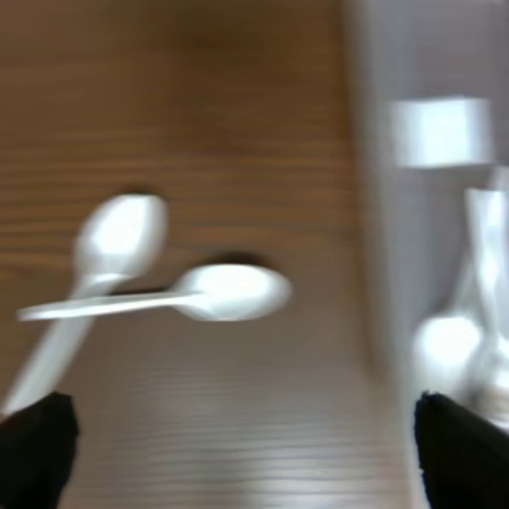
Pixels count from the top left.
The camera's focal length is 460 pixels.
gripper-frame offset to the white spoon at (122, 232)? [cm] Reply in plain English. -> In the end effector's own frame, reaching the white spoon at (122, 232) takes a move of 7.6 cm to the left, 4.7 cm down and 20.5 cm forward.
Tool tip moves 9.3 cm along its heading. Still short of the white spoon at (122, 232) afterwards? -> yes
